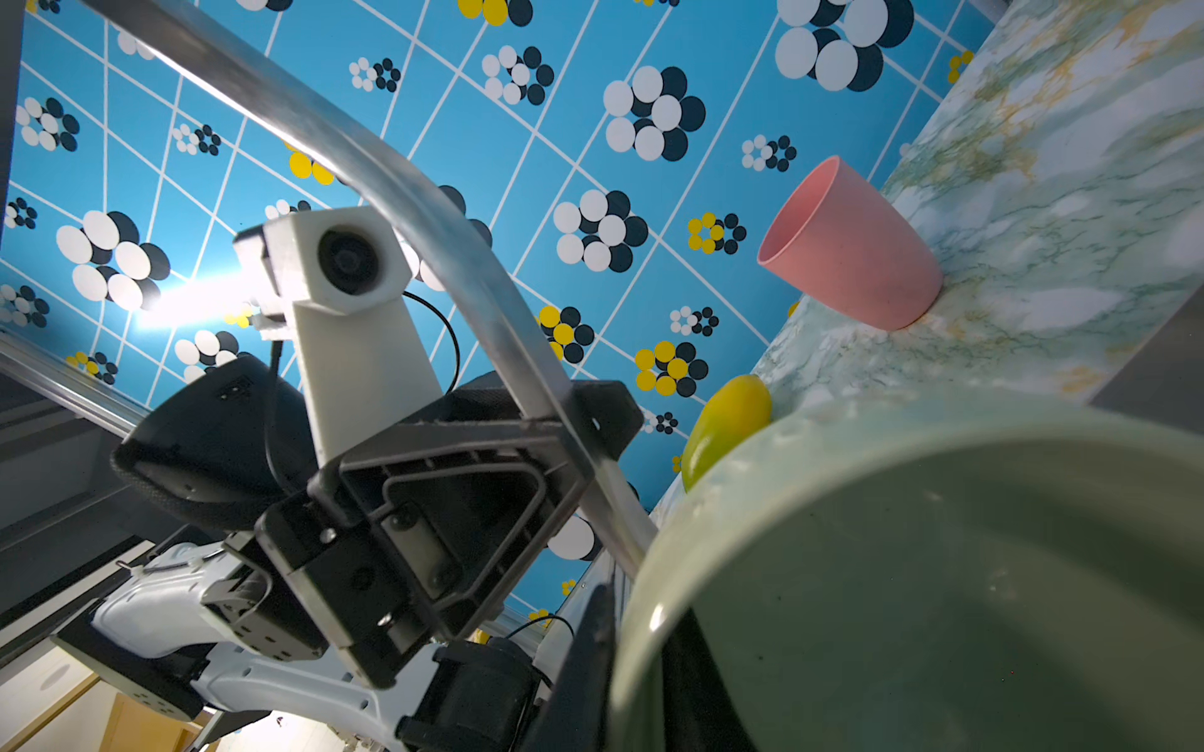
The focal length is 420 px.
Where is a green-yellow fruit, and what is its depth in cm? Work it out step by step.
Position in the image: (737, 411)
Opposite edges: (682, 458), (766, 388)
Size in the image = √((766 − 682)² + (458 − 388)²) = 109 px
Physical size ≈ 9.9 cm
Distance from the camera = focal length × physical size ÷ size in the image = 420 × 9.9 ÷ 109 = 38.1 cm
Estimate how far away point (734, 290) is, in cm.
55.5
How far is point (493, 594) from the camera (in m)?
0.135
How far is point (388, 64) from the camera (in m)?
0.503
